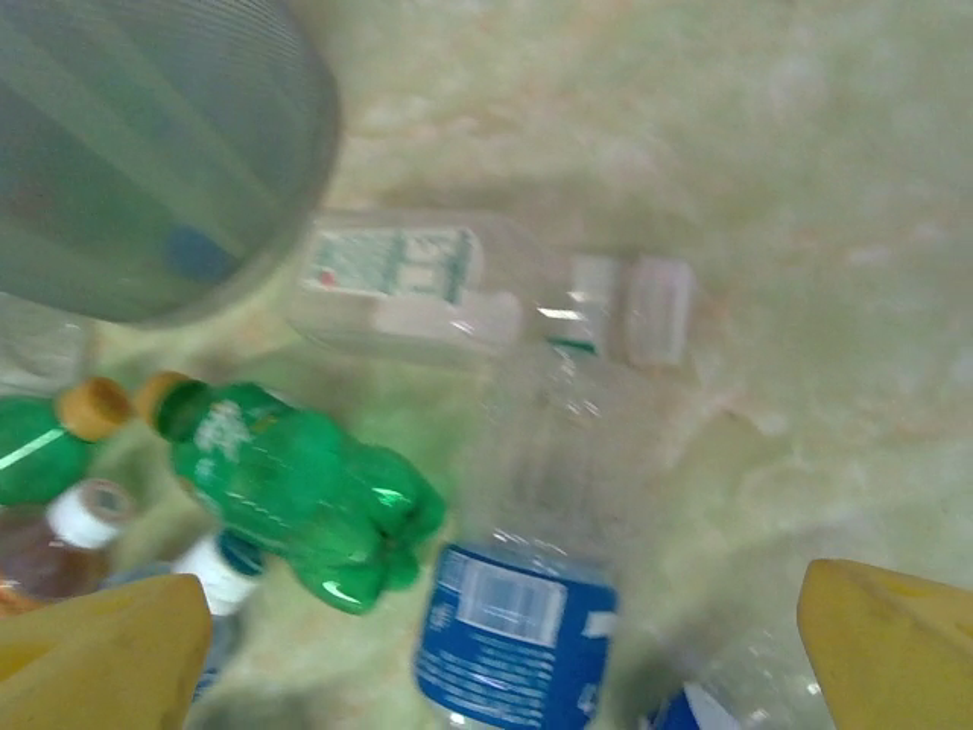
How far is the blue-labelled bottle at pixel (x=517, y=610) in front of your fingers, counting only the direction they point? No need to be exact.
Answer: around 6 cm
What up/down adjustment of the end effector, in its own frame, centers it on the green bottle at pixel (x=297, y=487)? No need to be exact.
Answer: 6 cm down
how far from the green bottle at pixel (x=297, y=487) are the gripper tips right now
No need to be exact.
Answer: around 15 cm
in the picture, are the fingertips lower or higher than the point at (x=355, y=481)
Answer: lower
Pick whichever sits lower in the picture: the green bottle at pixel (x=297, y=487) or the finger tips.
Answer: the finger tips
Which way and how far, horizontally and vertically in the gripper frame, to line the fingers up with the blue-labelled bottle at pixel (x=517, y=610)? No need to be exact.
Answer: 1 cm to the right, 7 cm down
